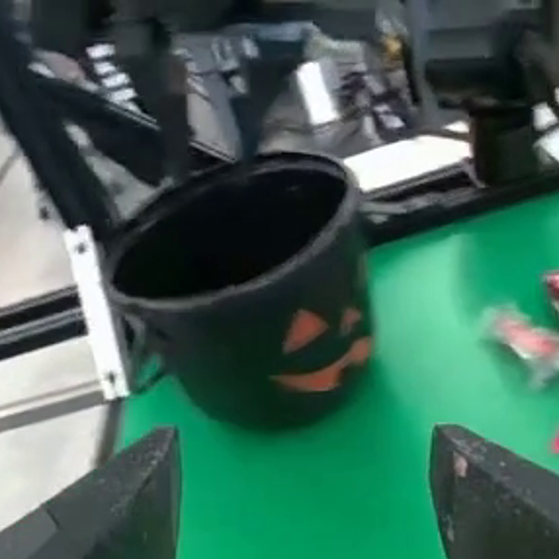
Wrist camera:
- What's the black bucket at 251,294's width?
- 14.6 cm.
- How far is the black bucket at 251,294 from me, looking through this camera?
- 33.4 cm.
